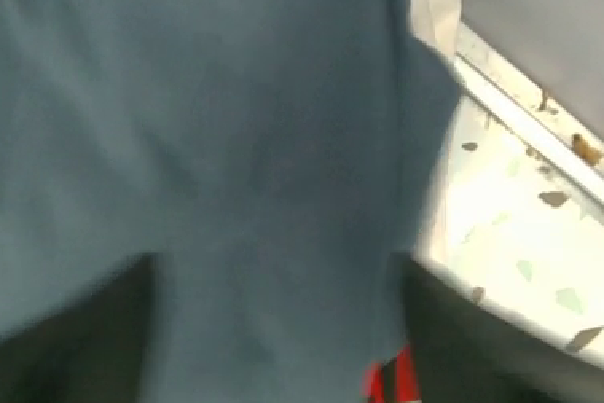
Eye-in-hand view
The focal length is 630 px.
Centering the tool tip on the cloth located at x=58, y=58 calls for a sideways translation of 7.8cm left.
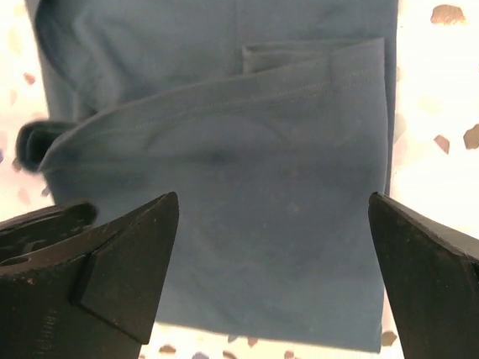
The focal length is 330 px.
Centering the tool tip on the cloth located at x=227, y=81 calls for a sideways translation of 3.0cm left.
